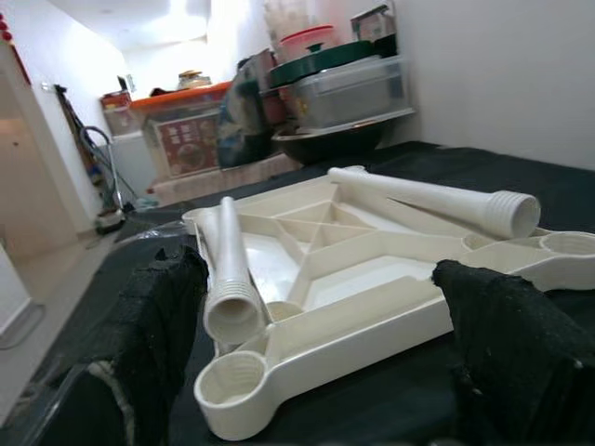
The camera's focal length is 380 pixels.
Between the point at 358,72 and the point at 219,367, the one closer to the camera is the point at 219,367.
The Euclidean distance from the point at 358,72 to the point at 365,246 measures 647 mm.
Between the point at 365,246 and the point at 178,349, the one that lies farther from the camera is the point at 365,246.
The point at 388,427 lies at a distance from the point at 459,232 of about 284 mm.
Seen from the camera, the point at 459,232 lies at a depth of 470 mm.
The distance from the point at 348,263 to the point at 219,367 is 241 mm.
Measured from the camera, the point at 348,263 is 495 mm away.
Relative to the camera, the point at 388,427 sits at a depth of 258 mm.
